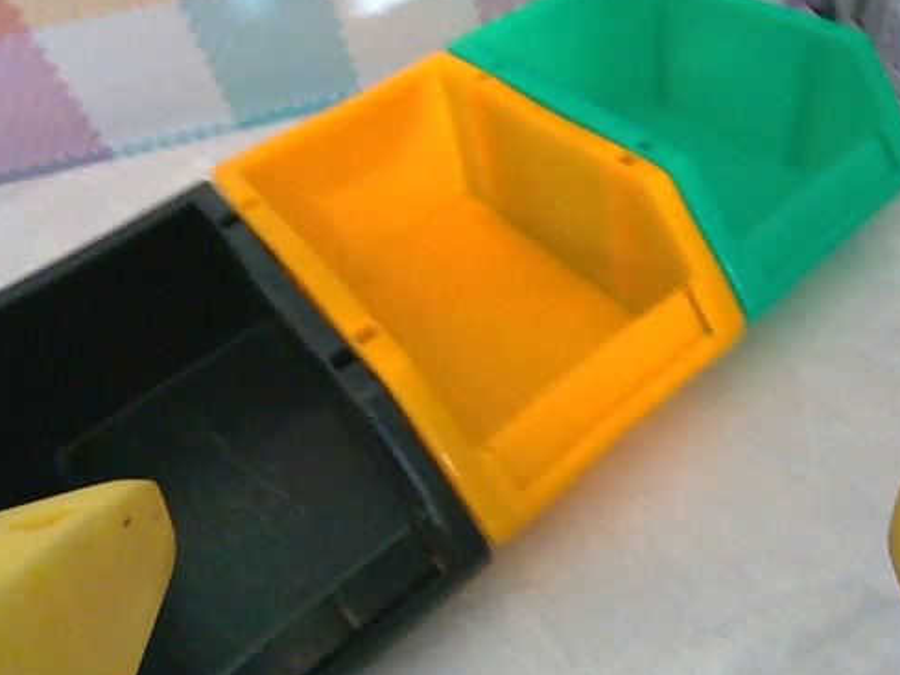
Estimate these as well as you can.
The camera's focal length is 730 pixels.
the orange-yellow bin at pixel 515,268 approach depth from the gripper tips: 9.2 inches.
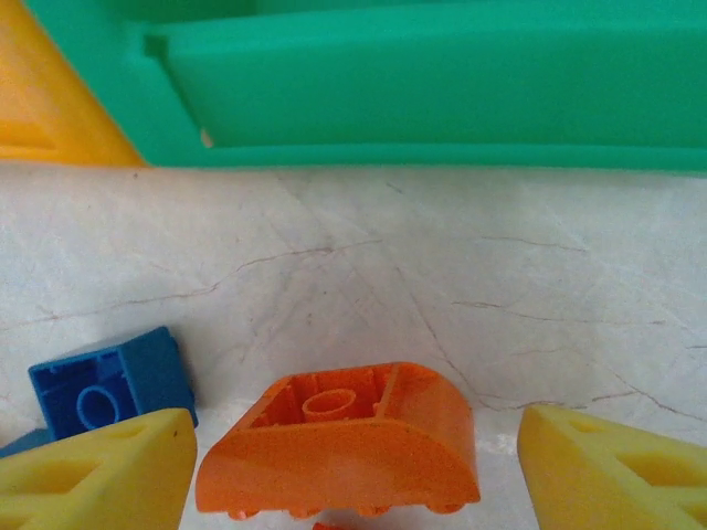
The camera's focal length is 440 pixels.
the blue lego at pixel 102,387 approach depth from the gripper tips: 0.8 inches.
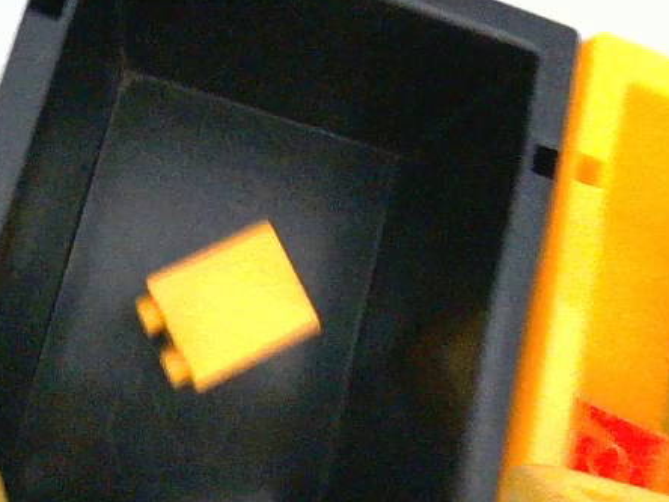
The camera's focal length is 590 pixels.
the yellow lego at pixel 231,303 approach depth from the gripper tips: 2.9 inches.
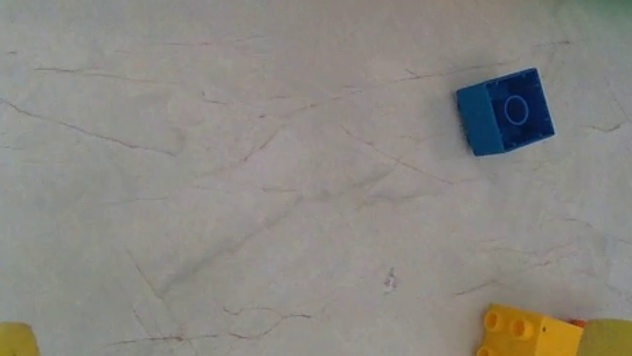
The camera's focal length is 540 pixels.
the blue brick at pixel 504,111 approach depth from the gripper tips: 5.8 inches.
